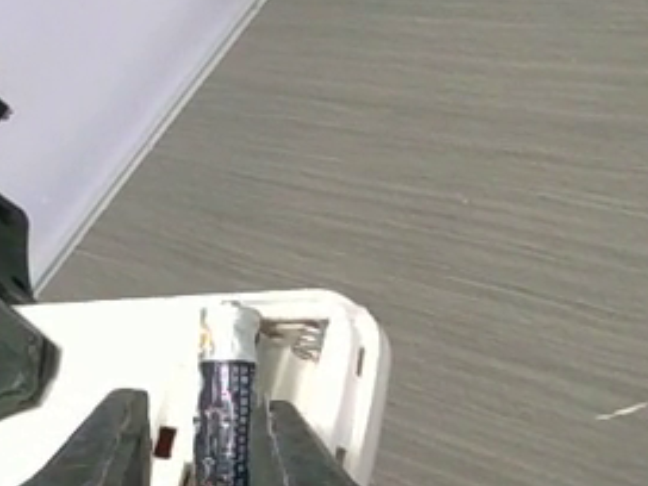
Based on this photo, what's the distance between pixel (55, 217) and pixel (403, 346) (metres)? 0.386 m
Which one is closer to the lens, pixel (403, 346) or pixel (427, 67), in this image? pixel (403, 346)
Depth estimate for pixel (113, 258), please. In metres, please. 0.738 m
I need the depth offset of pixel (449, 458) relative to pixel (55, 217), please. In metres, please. -0.325 m
